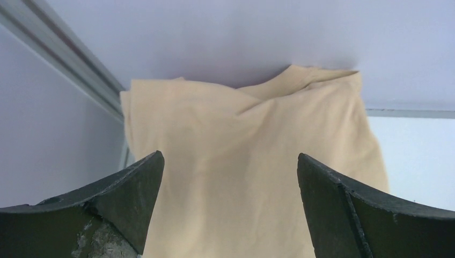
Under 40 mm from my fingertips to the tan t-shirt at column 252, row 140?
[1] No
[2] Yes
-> 1
